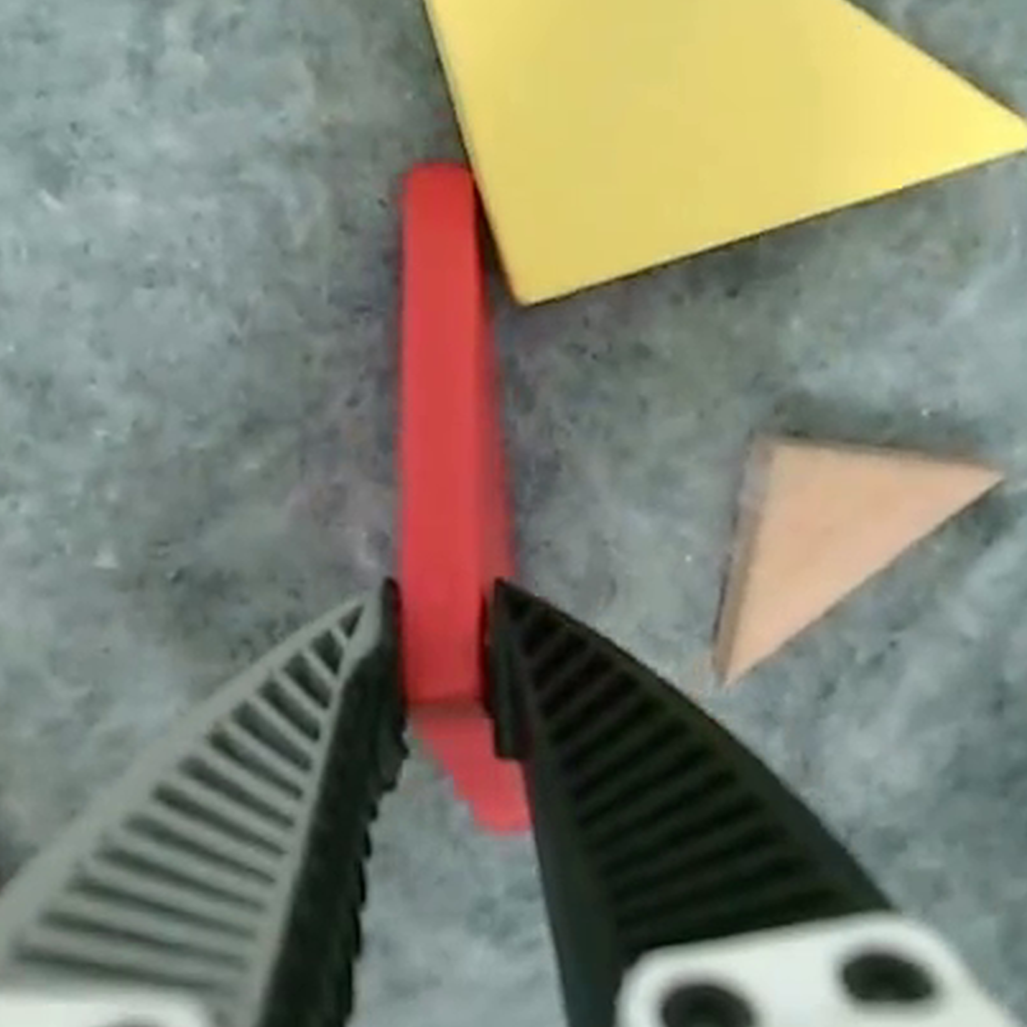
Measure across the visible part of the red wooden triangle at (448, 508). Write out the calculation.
Physical size ≈ 7.7 cm
Endpoints: (427, 163), (467, 804)
Apparent size = sqrt((467 - 427)^2 + (804 - 163)^2) = 642 px
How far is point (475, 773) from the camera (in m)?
0.135
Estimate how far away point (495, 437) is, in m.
0.136
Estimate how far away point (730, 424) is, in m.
0.147
